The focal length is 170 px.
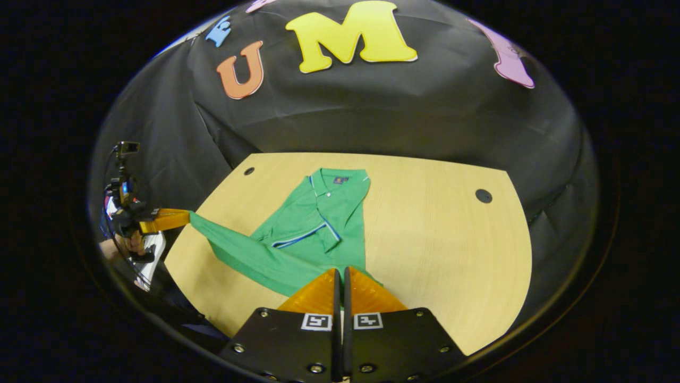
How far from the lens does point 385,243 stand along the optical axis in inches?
12.36

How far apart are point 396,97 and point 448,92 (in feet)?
0.479

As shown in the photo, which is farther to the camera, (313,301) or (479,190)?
(479,190)

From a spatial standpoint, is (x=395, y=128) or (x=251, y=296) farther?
(x=395, y=128)

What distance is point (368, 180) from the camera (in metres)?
0.459

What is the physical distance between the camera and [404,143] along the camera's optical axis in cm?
48.4

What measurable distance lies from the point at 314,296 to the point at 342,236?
25.0 cm

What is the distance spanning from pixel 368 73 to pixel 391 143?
25.8cm

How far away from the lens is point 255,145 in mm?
722

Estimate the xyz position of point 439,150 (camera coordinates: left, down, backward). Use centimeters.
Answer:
(-30.7, -16.1, -45.1)

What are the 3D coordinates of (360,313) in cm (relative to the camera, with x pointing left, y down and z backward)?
(-1.0, 6.8, -6.7)

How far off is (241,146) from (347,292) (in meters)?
0.921

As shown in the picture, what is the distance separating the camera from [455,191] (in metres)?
0.367

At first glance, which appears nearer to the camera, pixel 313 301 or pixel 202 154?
pixel 313 301

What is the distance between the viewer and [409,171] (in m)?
0.455

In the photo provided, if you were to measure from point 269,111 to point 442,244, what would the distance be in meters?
0.733

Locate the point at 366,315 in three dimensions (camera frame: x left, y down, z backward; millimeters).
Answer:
(-13, 68, -65)

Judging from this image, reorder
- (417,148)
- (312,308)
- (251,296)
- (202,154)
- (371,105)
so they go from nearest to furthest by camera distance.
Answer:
(312,308) < (251,296) < (371,105) < (417,148) < (202,154)

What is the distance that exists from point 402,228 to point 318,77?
526 mm

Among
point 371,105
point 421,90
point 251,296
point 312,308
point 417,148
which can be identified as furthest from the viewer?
point 417,148

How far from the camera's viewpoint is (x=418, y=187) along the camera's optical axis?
15.91 inches

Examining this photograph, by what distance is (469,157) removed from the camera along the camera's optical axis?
0.419 metres

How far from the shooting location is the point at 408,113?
15.58 inches
